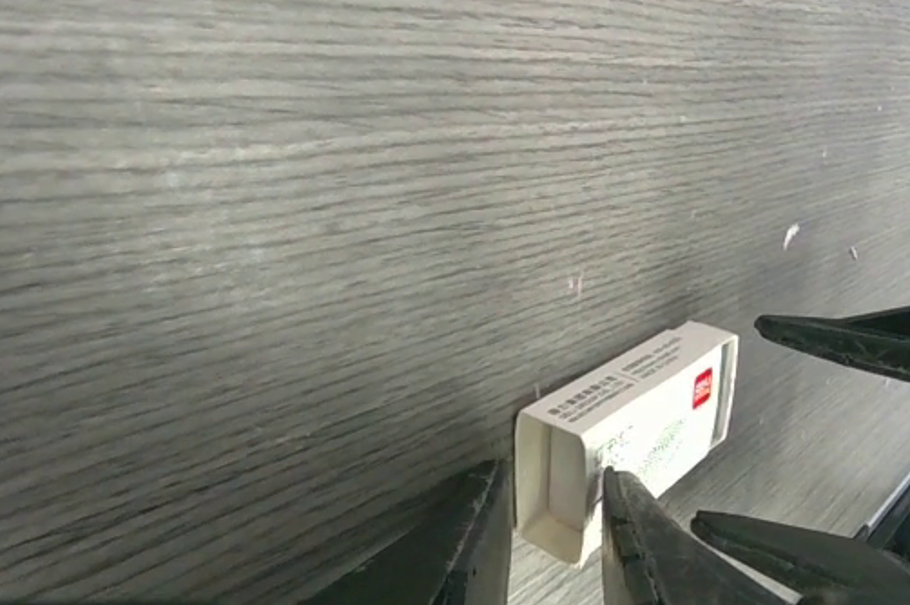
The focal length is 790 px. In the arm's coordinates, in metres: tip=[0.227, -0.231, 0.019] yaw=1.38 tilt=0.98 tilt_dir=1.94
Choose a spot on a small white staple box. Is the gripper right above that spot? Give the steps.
Small white staple box: at (635, 419)
Spot straight below the gripper: (547, 477)
Gap right in the image ≈ 0.019 m
Gap up in the image ≈ 0.007 m
Image right, in the arm's axes = (cos(yaw), sin(yaw)) = (cos(1.38), sin(1.38)) = (0.190, 0.982)
Image up, in the arm's axes = (-sin(yaw), cos(yaw)) = (-0.982, 0.190)
Move = gap right · image right + gap up · image up = 0.019 · (0.190, 0.982) + 0.007 · (-0.982, 0.190) = (-0.003, 0.020) m
Target = tip + move = (0.227, -0.231) + (-0.003, 0.020) = (0.224, -0.211) m
Length of the move = √((-0.003)² + 0.020²) = 0.02022 m
Lined up (within 0.02 m)? 0.02022 ≥ 0.02, so no
